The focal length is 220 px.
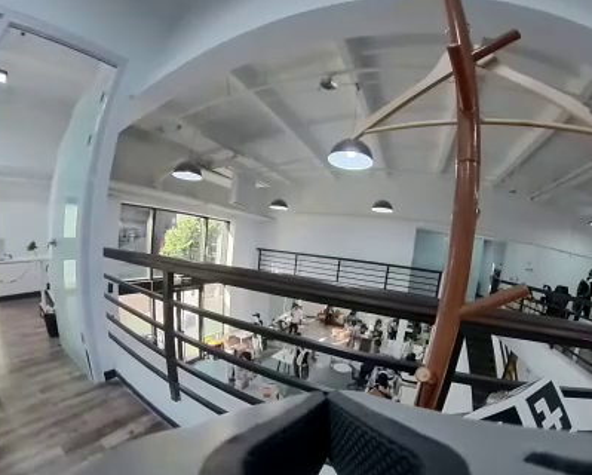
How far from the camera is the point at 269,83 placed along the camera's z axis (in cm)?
294.1

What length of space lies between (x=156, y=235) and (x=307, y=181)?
4.188 metres

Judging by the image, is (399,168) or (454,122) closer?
(454,122)

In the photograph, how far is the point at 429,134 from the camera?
376.1cm

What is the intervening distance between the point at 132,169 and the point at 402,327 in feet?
23.313

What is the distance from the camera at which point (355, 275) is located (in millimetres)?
6018

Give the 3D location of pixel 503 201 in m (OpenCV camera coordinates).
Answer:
(4.859, -1.113, 4.126)

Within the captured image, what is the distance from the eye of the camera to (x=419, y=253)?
540.8 cm

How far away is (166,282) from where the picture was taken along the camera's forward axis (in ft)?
3.753

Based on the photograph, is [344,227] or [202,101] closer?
[202,101]

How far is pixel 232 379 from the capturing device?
3722 mm

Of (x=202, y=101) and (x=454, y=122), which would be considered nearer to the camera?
(x=454, y=122)

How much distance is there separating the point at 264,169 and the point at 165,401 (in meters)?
5.364

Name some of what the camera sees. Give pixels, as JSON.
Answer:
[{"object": "stand", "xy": [456, 201]}, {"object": "wooden hanger", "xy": [436, 71]}]

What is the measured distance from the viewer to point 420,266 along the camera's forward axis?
17.600 feet

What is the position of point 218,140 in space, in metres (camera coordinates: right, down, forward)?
(-1.618, -2.066, 4.622)

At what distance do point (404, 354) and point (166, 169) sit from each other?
276.25 inches

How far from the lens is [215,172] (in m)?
4.715
